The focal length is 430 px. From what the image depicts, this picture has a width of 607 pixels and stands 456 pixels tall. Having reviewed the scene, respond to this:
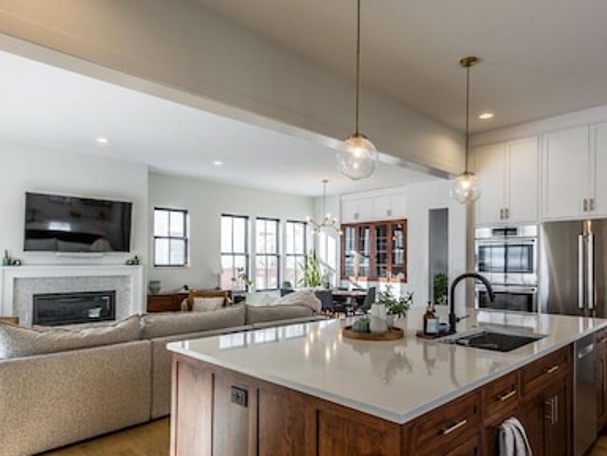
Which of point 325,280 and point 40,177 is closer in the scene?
point 40,177

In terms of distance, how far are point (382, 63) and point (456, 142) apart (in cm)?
196

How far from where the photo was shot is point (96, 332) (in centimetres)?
340

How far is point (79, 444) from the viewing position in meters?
3.22

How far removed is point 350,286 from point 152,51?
723cm

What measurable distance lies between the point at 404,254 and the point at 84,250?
5.31 m

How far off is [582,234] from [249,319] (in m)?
3.46

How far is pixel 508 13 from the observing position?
2767mm

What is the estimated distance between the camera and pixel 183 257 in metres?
8.75

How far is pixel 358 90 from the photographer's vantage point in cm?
372

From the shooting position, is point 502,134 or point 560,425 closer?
point 560,425

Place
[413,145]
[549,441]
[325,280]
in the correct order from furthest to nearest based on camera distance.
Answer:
[325,280], [413,145], [549,441]

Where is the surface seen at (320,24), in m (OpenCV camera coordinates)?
(0.14, -1.34, 3.04)

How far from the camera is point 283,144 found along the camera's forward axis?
6070 mm

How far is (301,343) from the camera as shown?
2240 mm

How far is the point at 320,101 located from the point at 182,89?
1.17 m

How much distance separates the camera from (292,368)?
1.70 metres

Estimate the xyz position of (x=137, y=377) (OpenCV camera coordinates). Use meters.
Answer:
(-1.25, 1.17, 3.46)

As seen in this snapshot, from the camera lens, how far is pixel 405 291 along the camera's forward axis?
313 inches

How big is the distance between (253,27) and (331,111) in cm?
84

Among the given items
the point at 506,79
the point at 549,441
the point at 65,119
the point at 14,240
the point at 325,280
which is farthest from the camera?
the point at 325,280

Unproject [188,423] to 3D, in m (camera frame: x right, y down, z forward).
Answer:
(-0.55, 0.96, 2.13)

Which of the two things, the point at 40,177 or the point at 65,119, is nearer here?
the point at 65,119
